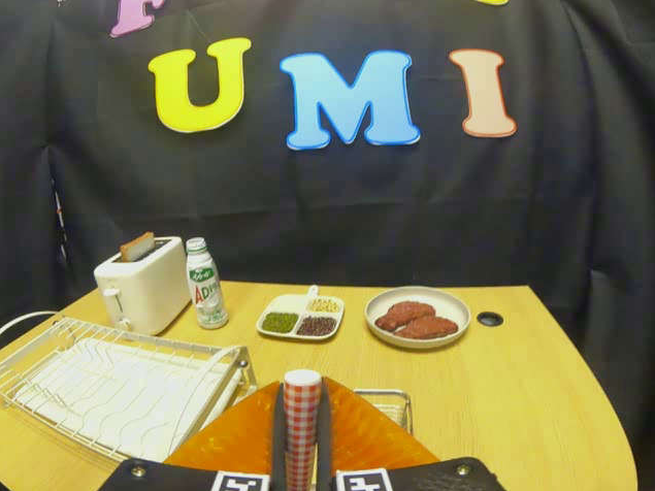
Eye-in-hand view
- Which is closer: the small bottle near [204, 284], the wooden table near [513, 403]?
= wooden table
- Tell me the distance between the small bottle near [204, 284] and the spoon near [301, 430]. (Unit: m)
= 0.522
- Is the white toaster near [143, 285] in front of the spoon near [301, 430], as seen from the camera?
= nope
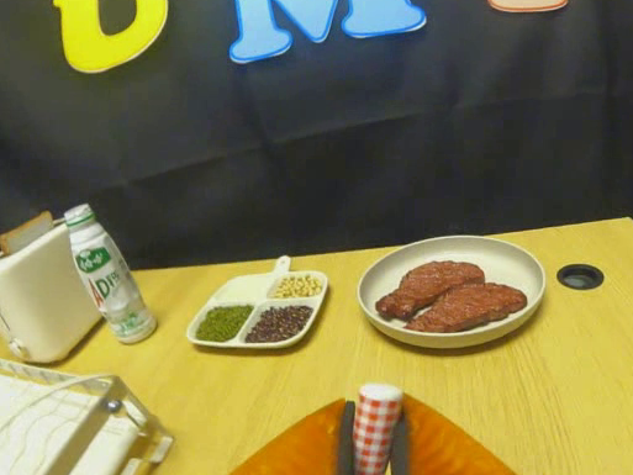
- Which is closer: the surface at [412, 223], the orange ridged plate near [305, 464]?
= orange ridged plate near [305, 464]
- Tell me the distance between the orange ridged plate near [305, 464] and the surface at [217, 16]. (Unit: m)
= 0.764
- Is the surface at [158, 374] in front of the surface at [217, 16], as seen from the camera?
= yep
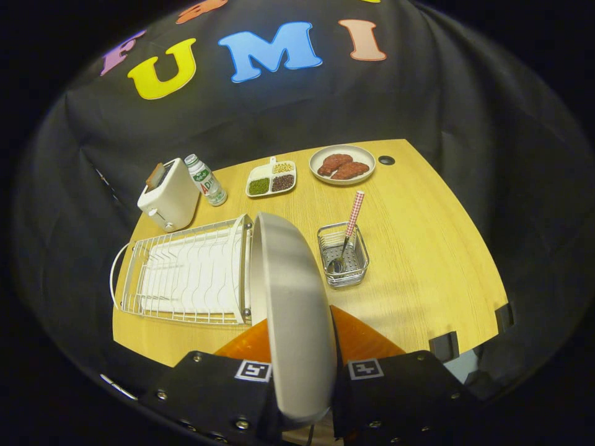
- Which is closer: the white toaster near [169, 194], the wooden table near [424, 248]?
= wooden table
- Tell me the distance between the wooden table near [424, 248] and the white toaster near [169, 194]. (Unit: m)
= 0.658
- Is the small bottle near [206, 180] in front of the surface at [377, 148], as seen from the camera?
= yep
